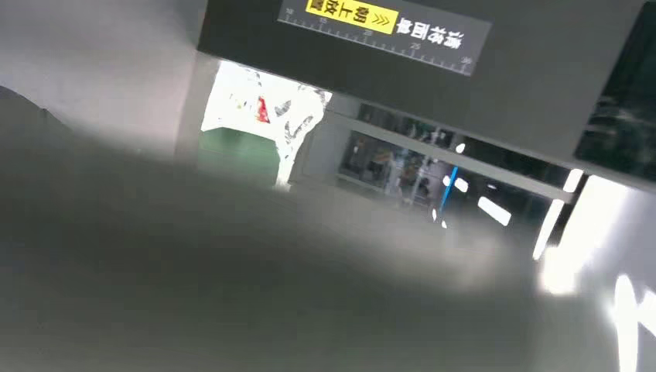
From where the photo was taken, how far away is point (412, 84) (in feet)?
1.06

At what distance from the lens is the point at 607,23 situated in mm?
280

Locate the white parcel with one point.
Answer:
[259, 108]

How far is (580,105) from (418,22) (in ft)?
0.54

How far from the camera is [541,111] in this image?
30.1 cm

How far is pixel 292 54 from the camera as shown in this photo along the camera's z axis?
1.142 feet

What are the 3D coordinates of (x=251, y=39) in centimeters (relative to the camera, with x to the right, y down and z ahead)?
(-8.2, -16.2, 35.8)

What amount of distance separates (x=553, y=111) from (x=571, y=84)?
0.089 ft

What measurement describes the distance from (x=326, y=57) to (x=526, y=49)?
185mm

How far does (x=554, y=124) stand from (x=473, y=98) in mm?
74

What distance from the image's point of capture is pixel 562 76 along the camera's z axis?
0.29 metres

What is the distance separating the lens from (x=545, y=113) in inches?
11.82

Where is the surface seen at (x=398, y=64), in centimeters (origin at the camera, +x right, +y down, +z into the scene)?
(6.9, -12.1, 32.4)

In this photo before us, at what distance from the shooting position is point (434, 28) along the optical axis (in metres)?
0.31

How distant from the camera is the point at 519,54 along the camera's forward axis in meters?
0.30
